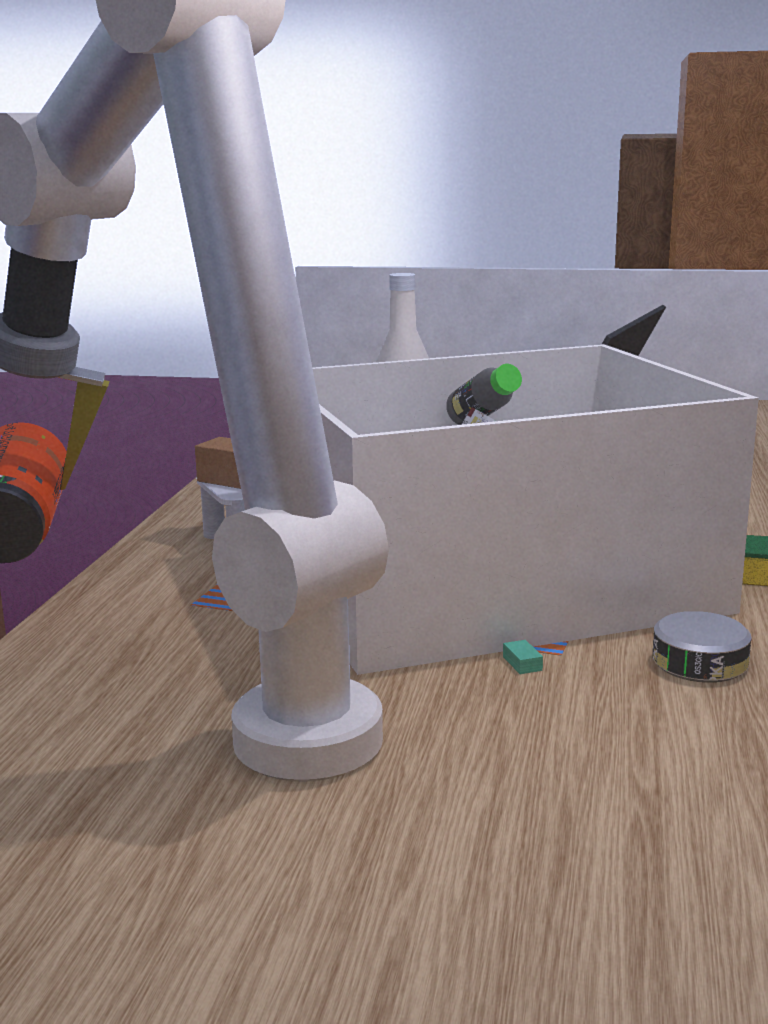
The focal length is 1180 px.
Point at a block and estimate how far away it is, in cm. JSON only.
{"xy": [522, 657], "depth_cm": 105.7}
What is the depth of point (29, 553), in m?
1.101
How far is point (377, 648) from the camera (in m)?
1.058
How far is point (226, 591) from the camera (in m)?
0.884
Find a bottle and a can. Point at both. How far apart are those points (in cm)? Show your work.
Bottle: at (484, 392), depth ≈ 122.9 cm
Can: at (701, 646), depth ≈ 102.6 cm
Difference in the image plane ≈ 29.7 cm
Depth difference = 122.9 − 102.6 = 20.3 cm
Distance = √(difference in the image plane² + depth difference²) = √(29.7² + 20.3²) = 36.0 cm
